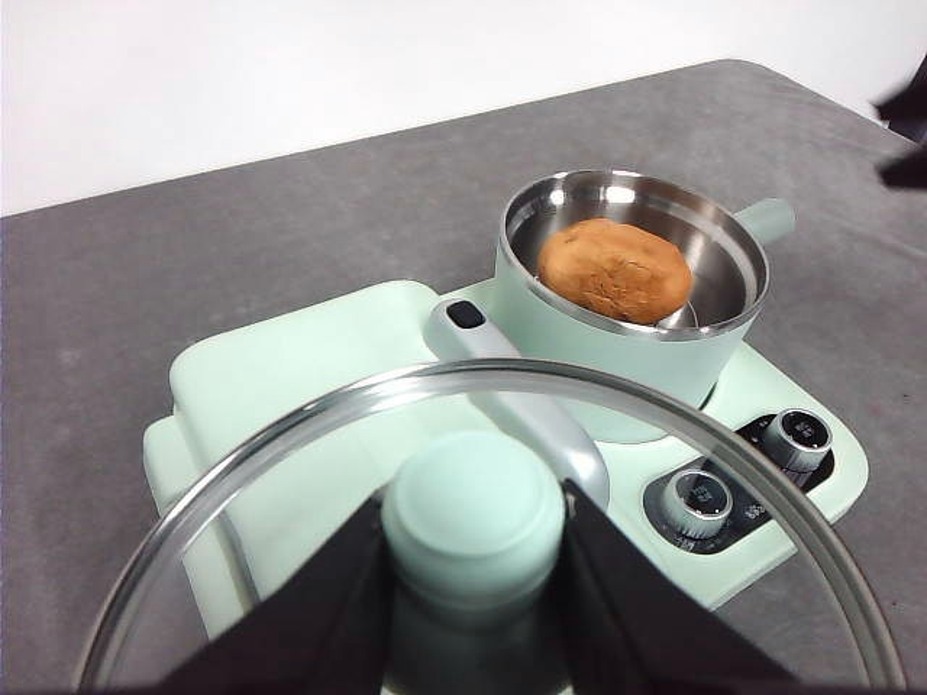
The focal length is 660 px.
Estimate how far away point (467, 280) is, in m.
0.570
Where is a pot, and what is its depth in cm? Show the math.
Pixel: (594, 340)
Opposite edges: (502, 232), (759, 309)
Span in pixels = √((759 − 502)² + (309 − 232)²) = 268 px
Real span ≈ 15.0 cm
Depth = focal length × real span / span in pixels = 660 × 15.0 / 268 = 36.9 cm
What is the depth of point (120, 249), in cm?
55.6
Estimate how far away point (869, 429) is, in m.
0.493
